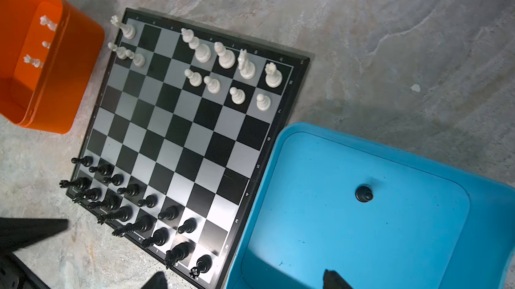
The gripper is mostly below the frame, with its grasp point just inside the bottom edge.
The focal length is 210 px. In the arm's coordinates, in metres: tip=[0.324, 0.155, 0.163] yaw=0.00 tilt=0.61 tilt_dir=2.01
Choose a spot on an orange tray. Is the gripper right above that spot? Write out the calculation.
Orange tray: at (45, 88)
Going straight down, the gripper lands at: (279, 220)
Gap right in the image ~ -0.327 m
Gap up in the image ~ 0.167 m
Image right, in the arm's axes = (cos(yaw), sin(yaw)) = (cos(0.00), sin(0.00)) = (1.000, 0.000)
Image up, in the arm's axes = (-sin(yaw), cos(yaw)) = (0.000, 1.000)
Move = gap right * image right + gap up * image up = -0.327 * (1.000, 0.000) + 0.167 * (0.000, 1.000) = (-0.327, 0.167) m
New position = tip + move = (0.324, 0.155) + (-0.327, 0.167) = (-0.003, 0.322) m
Length of the move = sqrt((-0.327)**2 + 0.167**2) = 0.367 m
Lined up (within 0.02 m)? 0.367 >= 0.02, so no
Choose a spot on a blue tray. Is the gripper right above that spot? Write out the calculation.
Blue tray: at (356, 254)
Going straight down, the gripper lands at: (279, 220)
Gap right in the image ~ 0.079 m
Gap up in the image ~ -0.029 m
Image right, in the arm's axes = (cos(yaw), sin(yaw)) = (cos(0.00), sin(0.00)) = (1.000, 0.000)
Image up, in the arm's axes = (-sin(yaw), cos(yaw)) = (0.000, 1.000)
Move = gap right * image right + gap up * image up = 0.079 * (1.000, 0.000) + (-0.029) * (0.000, 1.000) = (0.079, -0.029) m
New position = tip + move = (0.324, 0.155) + (0.079, -0.029) = (0.403, 0.126) m
Length of the move = sqrt(0.079**2 + (-0.029)**2) = 0.084 m
Lined up (within 0.02 m)? 0.084 >= 0.02, so no
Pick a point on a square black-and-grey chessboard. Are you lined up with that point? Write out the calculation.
Square black-and-grey chessboard: at (170, 136)
Going straight down, the gripper lands at: (279, 220)
Gap right in the image ~ -0.139 m
Gap up in the image ~ 0.098 m
Image right, in the arm's axes = (cos(yaw), sin(yaw)) = (cos(0.00), sin(0.00)) = (1.000, 0.000)
Image up, in the arm's axes = (-sin(yaw), cos(yaw)) = (0.000, 1.000)
Move = gap right * image right + gap up * image up = -0.139 * (1.000, 0.000) + 0.098 * (0.000, 1.000) = (-0.139, 0.098) m
New position = tip + move = (0.324, 0.155) + (-0.139, 0.098) = (0.185, 0.253) m
Length of the move = sqrt((-0.139)**2 + 0.098**2) = 0.170 m
Lined up (within 0.02 m)? 0.170 >= 0.02, so no
